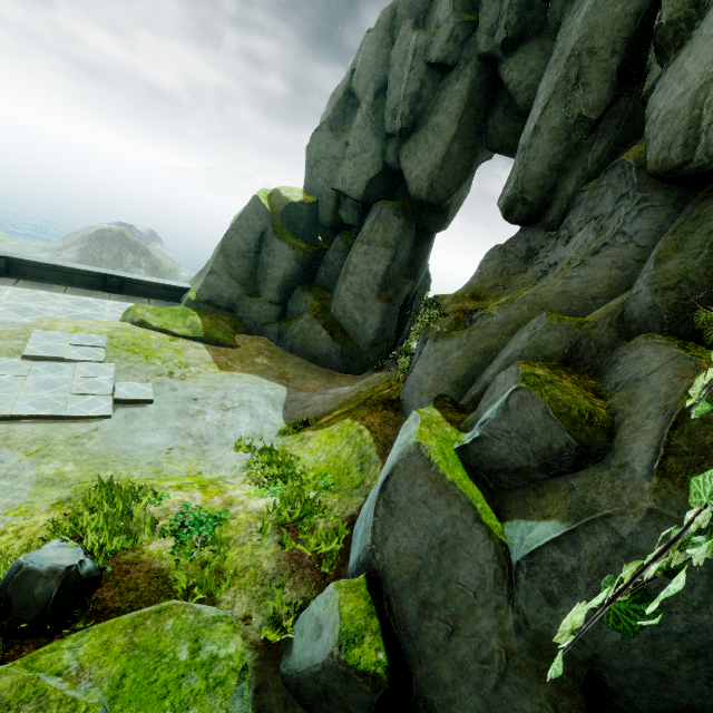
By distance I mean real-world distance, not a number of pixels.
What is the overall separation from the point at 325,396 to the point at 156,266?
4808cm

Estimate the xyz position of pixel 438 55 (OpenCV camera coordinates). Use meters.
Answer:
(2.58, -9.50, 11.24)

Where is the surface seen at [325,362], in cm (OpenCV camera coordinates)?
(-120, 24, 1401)

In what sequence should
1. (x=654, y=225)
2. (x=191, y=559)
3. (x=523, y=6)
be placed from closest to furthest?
(x=191, y=559), (x=654, y=225), (x=523, y=6)

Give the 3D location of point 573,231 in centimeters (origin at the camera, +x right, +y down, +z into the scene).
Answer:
(430, -249, 707)

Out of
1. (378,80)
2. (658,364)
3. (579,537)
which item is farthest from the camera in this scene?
(378,80)

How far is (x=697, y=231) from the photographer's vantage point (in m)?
4.30

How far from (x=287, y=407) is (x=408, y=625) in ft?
23.7

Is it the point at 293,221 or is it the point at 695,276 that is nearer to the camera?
the point at 695,276

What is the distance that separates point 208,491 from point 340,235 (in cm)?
1287

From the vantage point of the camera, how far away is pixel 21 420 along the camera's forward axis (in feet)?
22.6

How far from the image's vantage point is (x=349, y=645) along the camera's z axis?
334 centimetres

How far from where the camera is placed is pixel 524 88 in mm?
9688

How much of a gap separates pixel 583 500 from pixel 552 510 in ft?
0.94

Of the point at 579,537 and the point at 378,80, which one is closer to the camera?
the point at 579,537

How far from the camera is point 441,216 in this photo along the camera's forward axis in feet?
46.1

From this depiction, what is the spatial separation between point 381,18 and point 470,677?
1821 cm

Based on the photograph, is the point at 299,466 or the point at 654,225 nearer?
the point at 654,225

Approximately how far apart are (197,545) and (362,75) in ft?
53.2

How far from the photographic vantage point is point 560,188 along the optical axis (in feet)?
25.0

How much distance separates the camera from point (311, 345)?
1419 centimetres

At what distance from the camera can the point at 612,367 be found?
4.17 m

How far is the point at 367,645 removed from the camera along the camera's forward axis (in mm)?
3385
